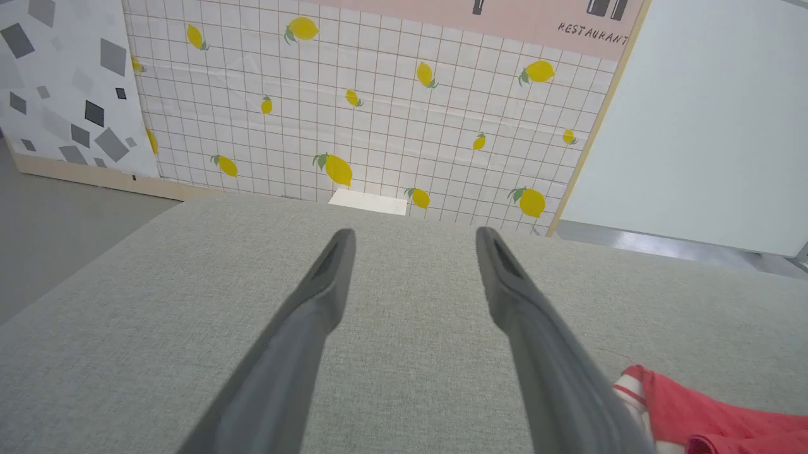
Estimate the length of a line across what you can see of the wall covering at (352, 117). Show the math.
Real span ≈ 127.4 cm
Edges: (144, 117), (594, 117)
Apparent span = 594 − 144 = 450 px
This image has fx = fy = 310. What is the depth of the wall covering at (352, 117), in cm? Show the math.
Distance = focal length × real span / apparent span = 310 × 127.4 / 450 = 87.8 cm
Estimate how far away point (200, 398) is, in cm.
18.6
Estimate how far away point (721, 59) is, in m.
0.860
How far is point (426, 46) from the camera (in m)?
0.757
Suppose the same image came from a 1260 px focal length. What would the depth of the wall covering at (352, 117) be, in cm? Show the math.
Distance = focal length × real span / apparent span = 1260 × 127.4 / 450 = 356.7 cm
